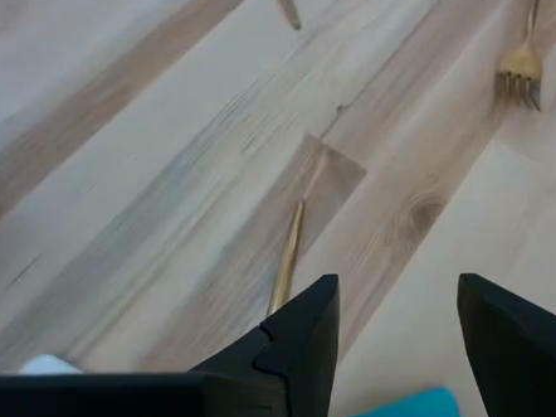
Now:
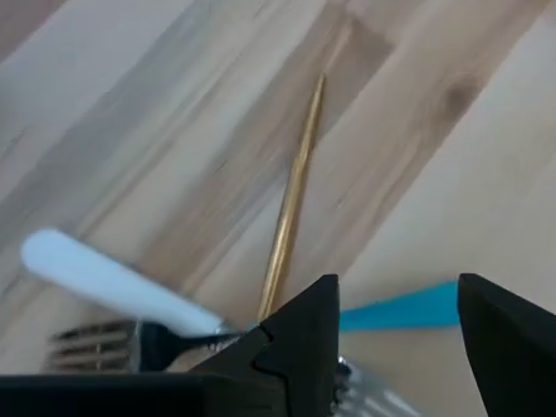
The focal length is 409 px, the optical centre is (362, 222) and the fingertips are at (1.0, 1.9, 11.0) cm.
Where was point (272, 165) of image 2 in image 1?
[256, 284]
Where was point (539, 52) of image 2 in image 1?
[495, 169]
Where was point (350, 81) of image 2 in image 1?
[327, 203]
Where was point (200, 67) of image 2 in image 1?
[192, 199]
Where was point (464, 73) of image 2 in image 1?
[429, 192]
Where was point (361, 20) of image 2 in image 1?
[336, 150]
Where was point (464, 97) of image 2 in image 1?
[429, 214]
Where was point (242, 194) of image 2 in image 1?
[229, 311]
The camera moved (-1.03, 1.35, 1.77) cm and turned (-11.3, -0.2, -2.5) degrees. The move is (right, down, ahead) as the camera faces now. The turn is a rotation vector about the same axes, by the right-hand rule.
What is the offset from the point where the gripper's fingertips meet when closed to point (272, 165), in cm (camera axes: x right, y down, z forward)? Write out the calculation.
Same point in image 1: (256, 284)
Lens distortion: small
With the camera's turn undone = (256, 284) rotated by (11.3, 0.2, 2.5) degrees = (258, 198)
Shift in y = 198 - 165 = 33 px
Pixels from centre = 198 - 222 = -24 px
Depth = (focal length · move down - pixels from centre · move ahead) / shift = (409 · 1.35 - (-24) · 1.77) / 33 = (552.15 - (-42.48)) / 33 = 594.63 / 33 = 18.0 cm
Right of the camera = (x - centre x) · depth / focal length = (272 - 362) · 18.0 / 409 = -4.0 cm
Down from the camera = (y - centre y) · depth / focal length = (165 - 222) · 18.0 / 409 = -2.5 cm
Offset = (right, down, depth) - fingertips = (-4.0, -2.5, 18.0) - (1.0, 1.9, 11.0) = (-5.0, -4.4, 7.0) cm
Would closing now pinch that exact spot? no
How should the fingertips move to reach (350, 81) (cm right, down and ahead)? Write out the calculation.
Same point in image 1: (327, 203)
Lens distortion: small
With the camera's turn undone = (327, 203) rotated by (11.3, 0.2, 2.5) degrees = (330, 119)
Shift in y = 119 - 81 = 38 px
Pixels from centre = 119 - 222 = -103 px
Depth = (focal length · move down - pixels from centre · move ahead) / shift = (409 · 1.35 - (-103) · 1.77) / 38 = (552.15 - (-182.31)) / 38 = 734.46 / 38 = 19.3 cm
Right of the camera = (x - centre x) · depth / focal length = (350 - 362) · 19.3 / 409 = -0.6 cm
Down from the camera = (y - centre y) · depth / focal length = (81 - 222) · 19.3 / 409 = -6.7 cm
Offset = (right, down, depth) - fingertips = (-0.6, -6.7, 19.3) - (1.0, 1.9, 11.0) = (-1.6, -8.6, 8.3) cm
Would closing now pinch that exact spot? no
